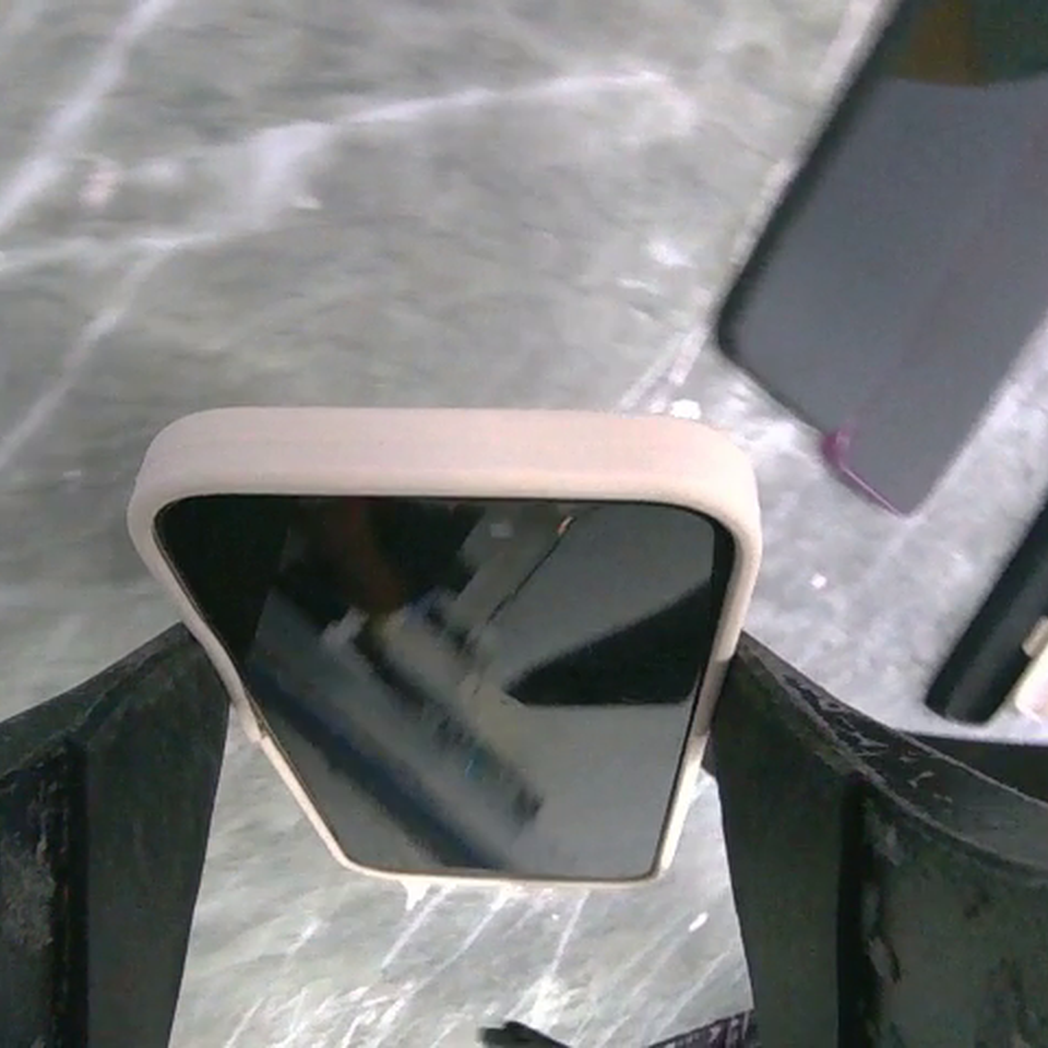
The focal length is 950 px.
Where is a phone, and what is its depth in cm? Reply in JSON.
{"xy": [457, 579], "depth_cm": 11.1}
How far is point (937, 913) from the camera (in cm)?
6.6
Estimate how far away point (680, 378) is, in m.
0.228
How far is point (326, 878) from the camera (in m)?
0.231
